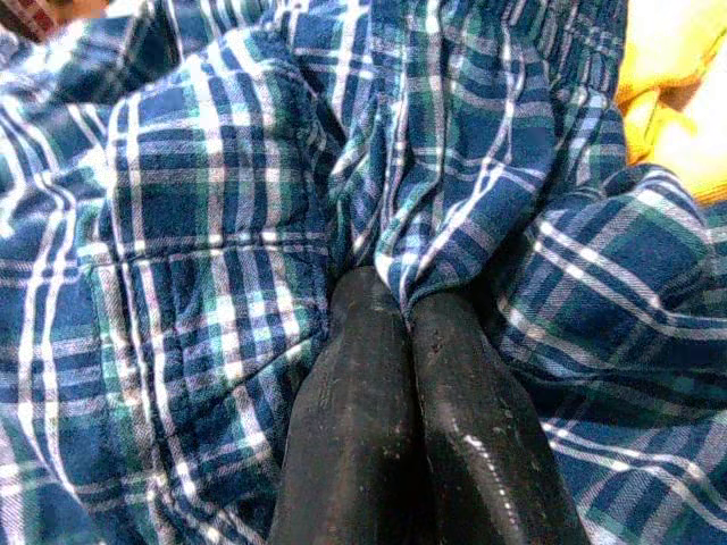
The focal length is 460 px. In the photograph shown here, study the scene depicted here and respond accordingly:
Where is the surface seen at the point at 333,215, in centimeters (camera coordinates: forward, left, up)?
(9.8, 0.7, 1.2)

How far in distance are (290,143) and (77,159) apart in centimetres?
4.6

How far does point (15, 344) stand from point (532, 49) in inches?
4.59

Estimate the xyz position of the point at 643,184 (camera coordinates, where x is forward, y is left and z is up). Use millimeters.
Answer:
(82, -51, 16)

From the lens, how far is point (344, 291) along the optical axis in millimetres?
89

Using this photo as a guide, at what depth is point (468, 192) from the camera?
9.3 cm

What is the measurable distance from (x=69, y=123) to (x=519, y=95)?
0.099 m

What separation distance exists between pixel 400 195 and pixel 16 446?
0.084 m

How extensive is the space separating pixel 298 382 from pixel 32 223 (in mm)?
59

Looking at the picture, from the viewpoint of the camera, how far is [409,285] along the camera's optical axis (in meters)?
0.086

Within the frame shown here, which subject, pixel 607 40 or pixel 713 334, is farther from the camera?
pixel 607 40

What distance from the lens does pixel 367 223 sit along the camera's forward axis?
98 millimetres

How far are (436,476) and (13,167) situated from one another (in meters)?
0.106

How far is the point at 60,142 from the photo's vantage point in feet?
0.332

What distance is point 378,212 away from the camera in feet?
0.318

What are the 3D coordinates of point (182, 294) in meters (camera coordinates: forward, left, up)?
(0.084, 0.033, -0.004)

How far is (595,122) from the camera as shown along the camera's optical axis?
0.101 metres

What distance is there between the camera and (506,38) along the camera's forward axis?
9.7 centimetres

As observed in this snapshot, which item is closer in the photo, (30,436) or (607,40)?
(30,436)

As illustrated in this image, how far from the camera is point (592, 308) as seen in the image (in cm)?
7.8
